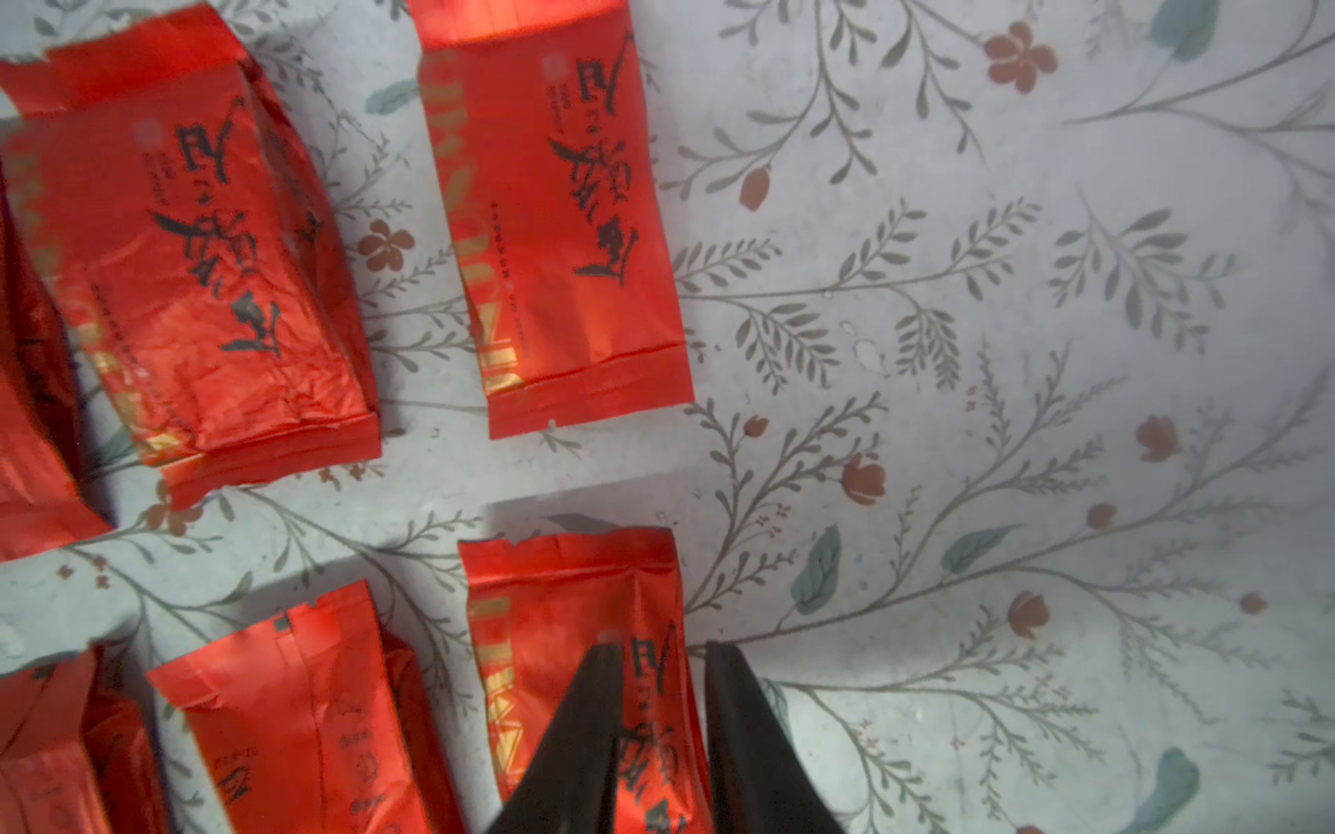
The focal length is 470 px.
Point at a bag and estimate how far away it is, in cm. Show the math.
Pixel: (530, 85)
Endpoints: (449, 220), (653, 182)
Size in the image = sqrt((653 - 449)^2 + (220 - 182)^2) = 208 px
Actual size: about 5.1 cm
Depth = focal length * actual size / size in the image = 470 * 5.1 / 208 = 11.5 cm
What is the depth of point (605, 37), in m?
0.111
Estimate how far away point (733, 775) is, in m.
0.068
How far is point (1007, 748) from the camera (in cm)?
12.8
